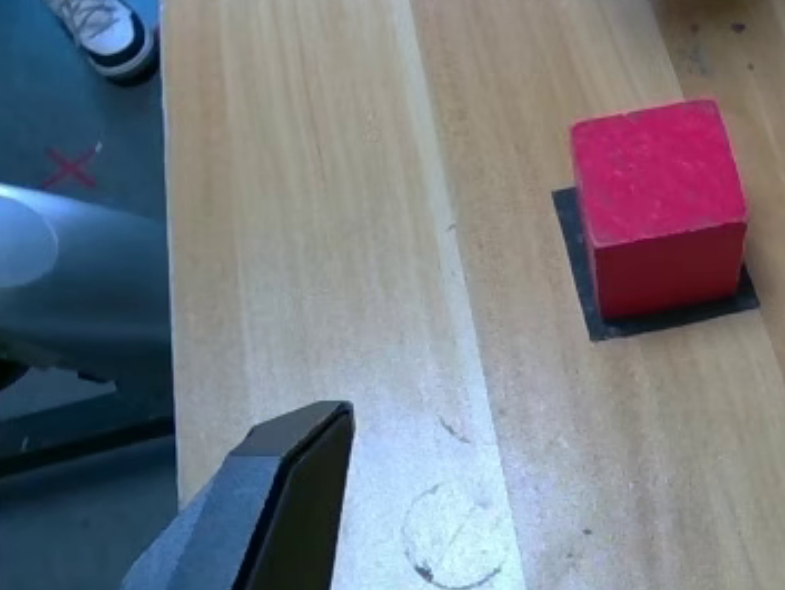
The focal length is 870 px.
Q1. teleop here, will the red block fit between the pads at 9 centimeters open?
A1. yes

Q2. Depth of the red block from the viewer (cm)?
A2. 22.2 centimeters

